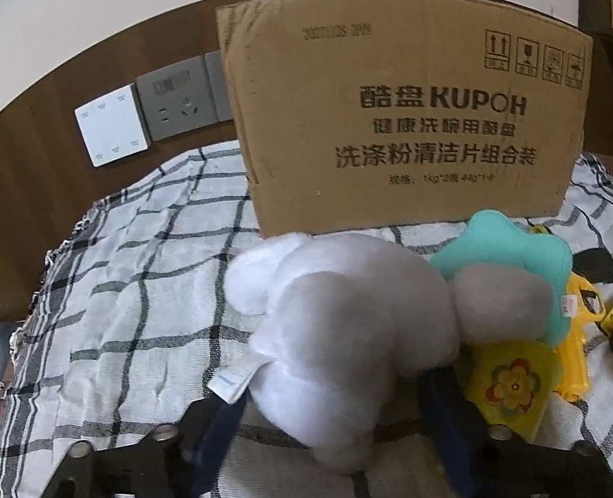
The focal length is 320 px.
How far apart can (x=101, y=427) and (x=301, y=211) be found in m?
0.169

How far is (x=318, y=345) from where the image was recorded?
81 millimetres

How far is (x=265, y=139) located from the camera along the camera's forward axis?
0.539 ft

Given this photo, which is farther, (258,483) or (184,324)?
(184,324)

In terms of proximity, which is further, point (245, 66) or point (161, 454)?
point (245, 66)

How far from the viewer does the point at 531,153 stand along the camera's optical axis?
0.533 ft

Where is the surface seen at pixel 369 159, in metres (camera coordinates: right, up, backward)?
(0.035, 0.051, -0.172)

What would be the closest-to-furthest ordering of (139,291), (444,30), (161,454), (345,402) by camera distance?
(161,454), (345,402), (444,30), (139,291)

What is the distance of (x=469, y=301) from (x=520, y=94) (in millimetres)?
140

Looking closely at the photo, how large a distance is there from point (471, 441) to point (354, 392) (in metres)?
0.036

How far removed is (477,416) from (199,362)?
12.6cm

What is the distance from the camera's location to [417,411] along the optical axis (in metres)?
0.111

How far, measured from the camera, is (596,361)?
101mm

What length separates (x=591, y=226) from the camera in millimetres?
172

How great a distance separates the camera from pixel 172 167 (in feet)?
1.124

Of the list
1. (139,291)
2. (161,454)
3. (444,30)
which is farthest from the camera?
(139,291)

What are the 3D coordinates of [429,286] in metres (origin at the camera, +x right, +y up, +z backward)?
(0.040, -0.011, -0.096)

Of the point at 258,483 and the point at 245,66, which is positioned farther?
the point at 245,66

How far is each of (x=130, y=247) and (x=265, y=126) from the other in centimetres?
14.9

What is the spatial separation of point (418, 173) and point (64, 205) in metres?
0.466

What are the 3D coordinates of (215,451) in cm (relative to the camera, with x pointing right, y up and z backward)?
(-2.7, -5.6, -7.4)

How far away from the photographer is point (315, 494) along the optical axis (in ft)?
0.301

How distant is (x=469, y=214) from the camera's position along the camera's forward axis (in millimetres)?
195
